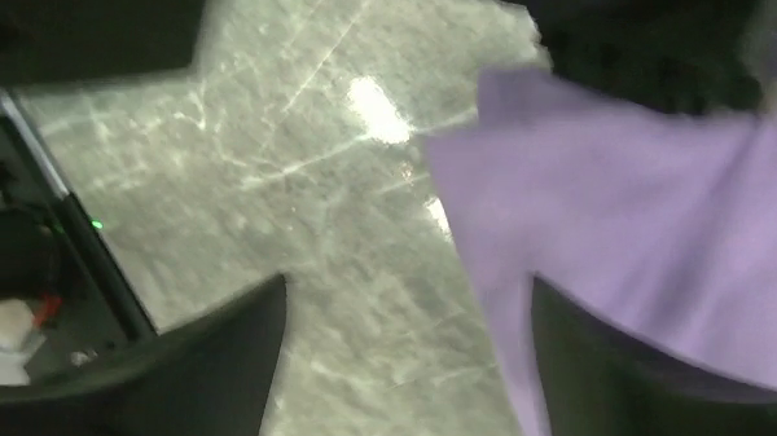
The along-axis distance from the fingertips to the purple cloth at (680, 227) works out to 6.1cm.
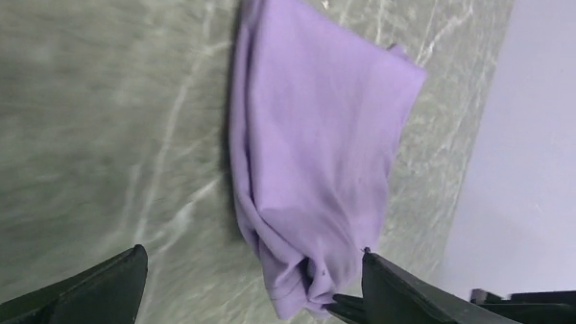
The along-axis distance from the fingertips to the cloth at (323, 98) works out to 15.3cm.
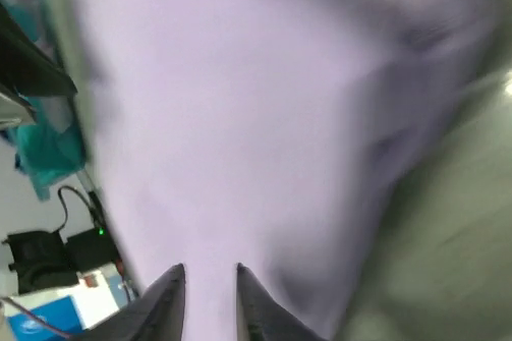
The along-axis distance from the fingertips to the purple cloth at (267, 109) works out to 3.7cm.
